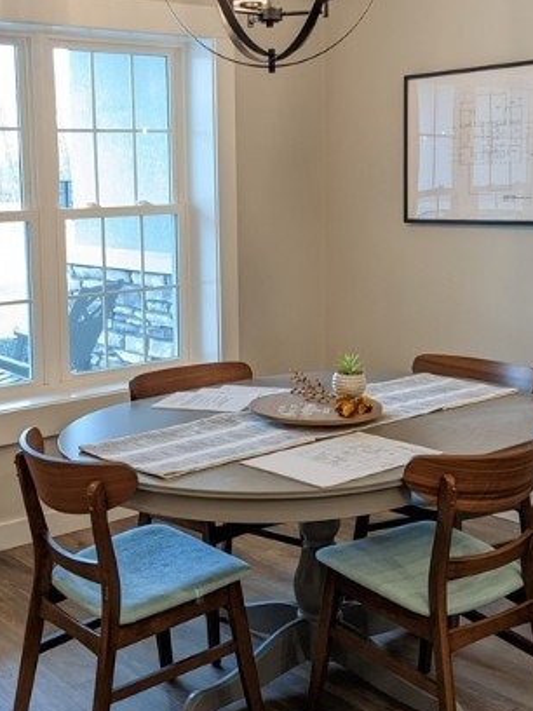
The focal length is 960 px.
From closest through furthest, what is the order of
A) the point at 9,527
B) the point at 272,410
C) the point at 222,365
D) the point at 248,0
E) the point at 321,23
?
the point at 248,0
the point at 272,410
the point at 222,365
the point at 9,527
the point at 321,23

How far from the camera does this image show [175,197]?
420 centimetres

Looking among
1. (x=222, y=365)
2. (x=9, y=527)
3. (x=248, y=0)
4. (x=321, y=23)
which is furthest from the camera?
(x=321, y=23)

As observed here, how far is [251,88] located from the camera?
4.16 meters

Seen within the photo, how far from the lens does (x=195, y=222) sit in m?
4.24

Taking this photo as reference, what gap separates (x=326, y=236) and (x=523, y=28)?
135cm

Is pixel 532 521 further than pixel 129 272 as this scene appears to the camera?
No

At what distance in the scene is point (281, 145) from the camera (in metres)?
4.33

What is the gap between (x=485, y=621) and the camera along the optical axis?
2.24 metres

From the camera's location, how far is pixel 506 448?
2306mm

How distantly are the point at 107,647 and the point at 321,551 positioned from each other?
24.0 inches

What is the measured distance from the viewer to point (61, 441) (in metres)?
2.45

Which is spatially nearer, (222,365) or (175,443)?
(175,443)

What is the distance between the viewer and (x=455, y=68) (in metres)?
3.87

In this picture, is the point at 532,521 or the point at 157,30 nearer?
the point at 532,521

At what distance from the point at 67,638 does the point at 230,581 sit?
0.41 meters

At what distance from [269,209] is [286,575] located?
5.61ft

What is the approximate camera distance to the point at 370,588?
7.50 ft

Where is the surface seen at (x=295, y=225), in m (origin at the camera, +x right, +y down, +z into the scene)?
(0.13, -0.61, 4.46)

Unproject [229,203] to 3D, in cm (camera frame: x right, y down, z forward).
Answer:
(-16, -67, 416)

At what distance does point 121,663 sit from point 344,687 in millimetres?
638

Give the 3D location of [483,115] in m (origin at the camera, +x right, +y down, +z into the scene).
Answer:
(0.85, -0.95, 3.78)

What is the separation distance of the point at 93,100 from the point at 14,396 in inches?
48.9
